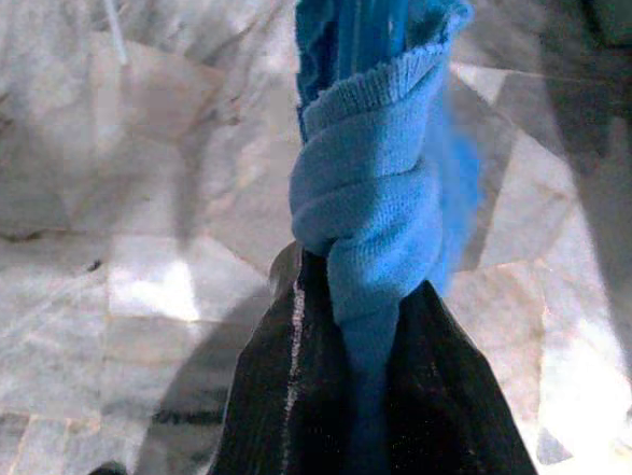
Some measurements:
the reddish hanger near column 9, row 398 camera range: Not found.
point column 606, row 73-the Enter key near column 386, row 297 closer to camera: No Enter key in view.
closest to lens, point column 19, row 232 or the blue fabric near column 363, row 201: The blue fabric near column 363, row 201.
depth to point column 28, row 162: 0.843 metres.
